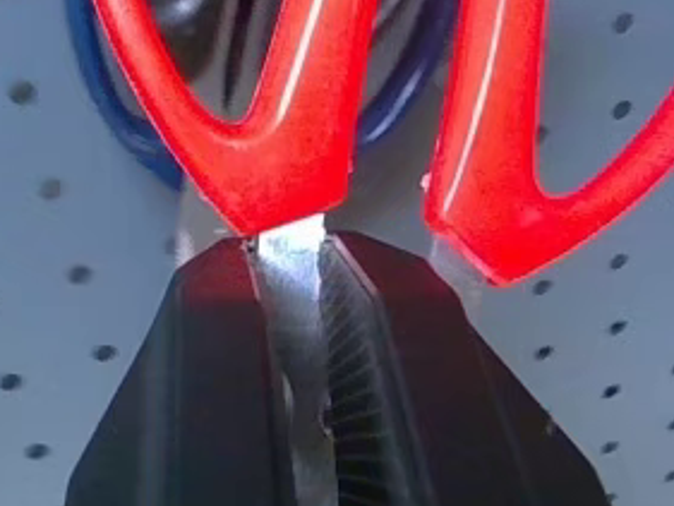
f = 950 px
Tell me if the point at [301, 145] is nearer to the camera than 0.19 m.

Yes.

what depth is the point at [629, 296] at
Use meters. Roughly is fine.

Looks like 0.29 m.

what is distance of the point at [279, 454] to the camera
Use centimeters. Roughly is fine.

7 cm or so.

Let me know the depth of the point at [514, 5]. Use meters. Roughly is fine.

Estimated at 0.09 m.

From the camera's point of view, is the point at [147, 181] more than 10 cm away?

Yes.

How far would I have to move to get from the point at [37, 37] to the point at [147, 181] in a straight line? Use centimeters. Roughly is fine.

Straight line: 4 cm.

